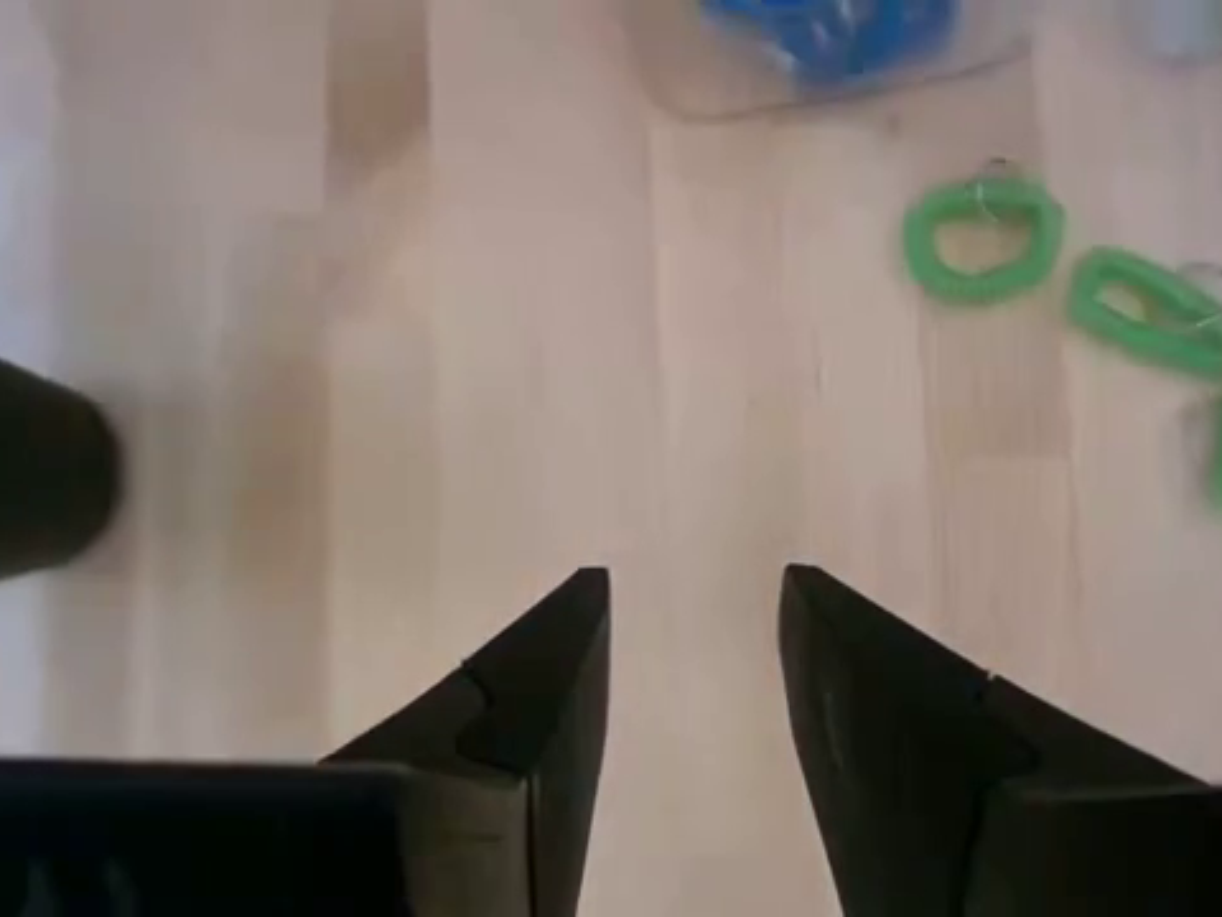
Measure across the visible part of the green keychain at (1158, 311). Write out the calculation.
True size ≈ 3.2 cm
Opposite edges: (1136, 357), (1178, 273)
Size in the image = √((1178 - 1136)² + (357 - 273)²) = 94 px
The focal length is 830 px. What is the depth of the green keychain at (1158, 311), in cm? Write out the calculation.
Depth = focal length × true size / size in the image = 830 × 3.2 / 94 = 28.3 cm
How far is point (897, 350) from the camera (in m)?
0.296
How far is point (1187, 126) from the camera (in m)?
0.283
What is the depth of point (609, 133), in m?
0.326
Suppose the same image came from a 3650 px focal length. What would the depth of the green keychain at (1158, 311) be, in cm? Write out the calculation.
Depth = focal length × true size / size in the image = 3650 × 3.2 / 94 = 124.3 cm
